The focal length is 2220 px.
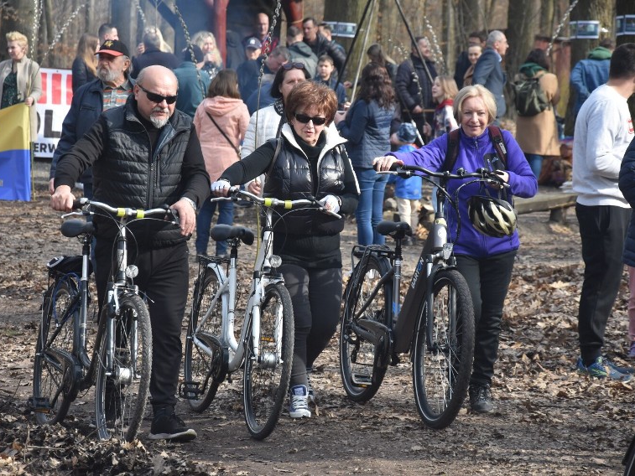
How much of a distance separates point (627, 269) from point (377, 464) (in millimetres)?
13464

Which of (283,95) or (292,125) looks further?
(283,95)

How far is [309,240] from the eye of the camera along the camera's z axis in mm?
13484

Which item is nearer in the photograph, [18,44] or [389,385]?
[389,385]

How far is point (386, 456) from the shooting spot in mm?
11877

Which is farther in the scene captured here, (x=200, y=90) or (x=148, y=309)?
(x=200, y=90)

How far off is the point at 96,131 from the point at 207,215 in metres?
11.3

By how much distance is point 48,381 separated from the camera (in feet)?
43.3

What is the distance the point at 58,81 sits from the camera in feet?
123

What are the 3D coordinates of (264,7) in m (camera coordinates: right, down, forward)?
(-1.06, -4.62, 44.43)

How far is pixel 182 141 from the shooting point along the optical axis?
488 inches

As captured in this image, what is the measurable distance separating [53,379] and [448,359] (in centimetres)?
232

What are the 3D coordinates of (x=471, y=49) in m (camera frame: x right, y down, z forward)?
(2.30, -2.82, 33.26)

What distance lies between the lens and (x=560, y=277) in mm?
23607

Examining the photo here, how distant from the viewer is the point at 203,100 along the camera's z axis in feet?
80.0

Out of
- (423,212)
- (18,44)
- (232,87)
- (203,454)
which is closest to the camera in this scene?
(203,454)

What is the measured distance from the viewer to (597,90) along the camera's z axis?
1553cm

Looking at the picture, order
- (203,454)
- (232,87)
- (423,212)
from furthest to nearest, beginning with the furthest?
(423,212) > (232,87) > (203,454)

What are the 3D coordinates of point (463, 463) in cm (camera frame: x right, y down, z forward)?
(76, 118, 1159)

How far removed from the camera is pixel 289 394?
13648mm

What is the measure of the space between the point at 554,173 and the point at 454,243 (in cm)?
2225

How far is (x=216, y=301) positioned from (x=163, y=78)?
1983mm

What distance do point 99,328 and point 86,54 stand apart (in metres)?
15.2
